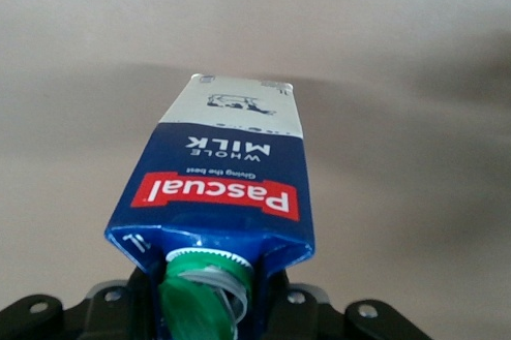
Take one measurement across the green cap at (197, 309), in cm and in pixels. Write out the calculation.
Physical size ≈ 2.2 cm
Endpoints: (161, 303), (232, 316)
Apparent size = sqrt((232 - 161)^2 + (316 - 303)^2) = 72 px
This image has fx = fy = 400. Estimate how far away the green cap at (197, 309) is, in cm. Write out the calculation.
Depth = focal length * physical size / apparent size = 400 * 2.2 / 72 = 12.2 cm
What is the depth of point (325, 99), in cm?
44.0
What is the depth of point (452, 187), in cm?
46.2
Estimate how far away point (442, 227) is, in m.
0.478
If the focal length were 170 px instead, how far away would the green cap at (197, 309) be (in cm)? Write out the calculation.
Depth = focal length * physical size / apparent size = 170 * 2.2 / 72 = 5.2 cm
